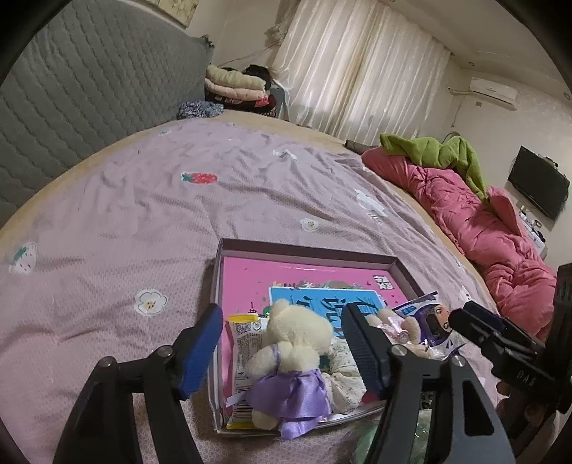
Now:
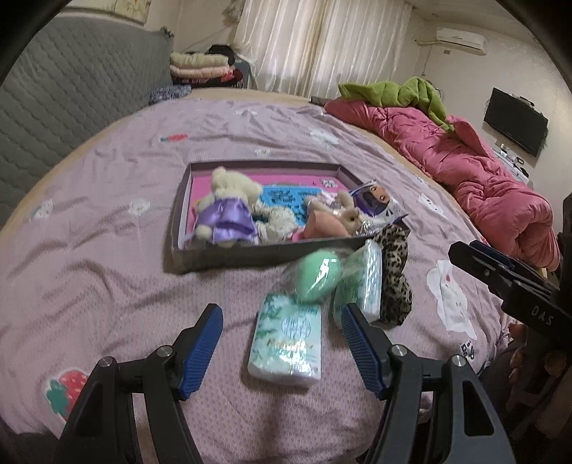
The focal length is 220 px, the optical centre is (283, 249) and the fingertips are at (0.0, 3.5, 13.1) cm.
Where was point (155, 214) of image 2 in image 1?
[173, 323]
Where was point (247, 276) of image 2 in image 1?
[305, 445]
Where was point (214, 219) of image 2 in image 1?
[283, 409]
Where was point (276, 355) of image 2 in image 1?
out of view
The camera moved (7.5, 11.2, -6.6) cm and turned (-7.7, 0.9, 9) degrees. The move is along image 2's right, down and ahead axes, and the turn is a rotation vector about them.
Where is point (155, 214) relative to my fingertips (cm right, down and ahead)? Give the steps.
Same point in image 1: (173, 323)
Lens distortion: too large to triangulate
Depth by eye ≈ 26.5 cm
Right of the camera ≈ -17.7 cm
Down from the camera ≈ -4.9 cm
From the fingertips = (right, down, depth) - fingertips = (-17.7, -4.9, 26.5) - (0.0, 3.5, 13.1) = (-17.7, -8.4, 13.4) cm
Between the fingers? no
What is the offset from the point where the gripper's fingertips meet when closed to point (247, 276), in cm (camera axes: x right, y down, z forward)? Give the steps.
Same point in image 1: (305, 445)
Lens distortion: too large to triangulate
Depth by eye ≈ 21.3 cm
Right of the camera = (x - centre x) * depth / focal length = (247 - 283) * 21.3 / 220 = -3.5 cm
Down from the camera = (y - centre y) * depth / focal length = (276 - 249) * 21.3 / 220 = 2.6 cm
From the fingertips = (right, down, depth) - fingertips = (-3.5, 2.6, 21.3) - (0.0, 3.5, 13.1) = (-3.5, -0.9, 8.2) cm
Between the fingers? no
